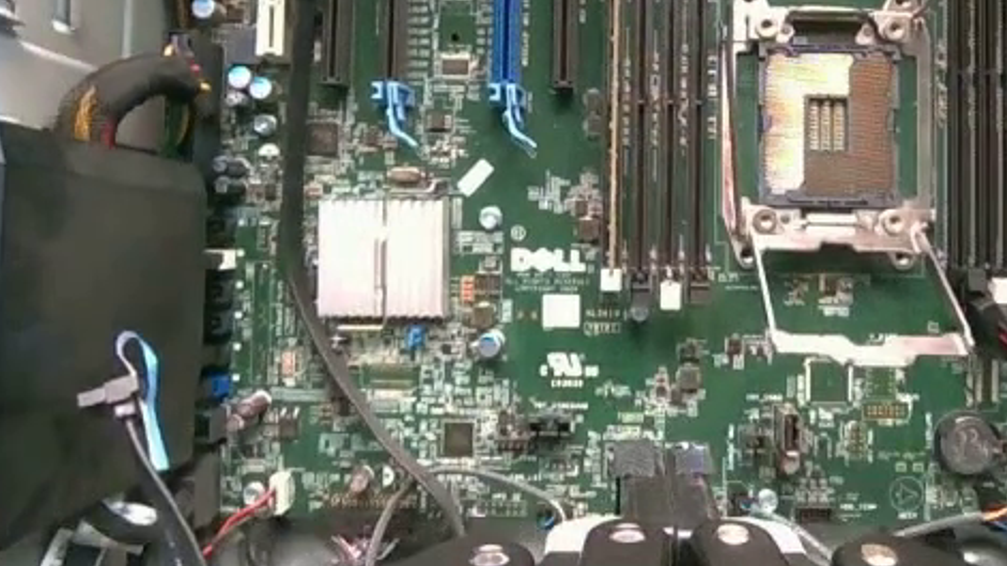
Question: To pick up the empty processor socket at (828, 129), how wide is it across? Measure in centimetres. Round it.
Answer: I'd say 5 cm.

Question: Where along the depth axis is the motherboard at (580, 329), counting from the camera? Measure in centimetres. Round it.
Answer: It's 30 cm away.

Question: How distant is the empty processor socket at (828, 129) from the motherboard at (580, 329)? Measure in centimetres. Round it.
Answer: Around 11 cm, point to point.

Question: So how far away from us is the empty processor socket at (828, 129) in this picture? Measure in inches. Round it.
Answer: Its depth is about 12 in.

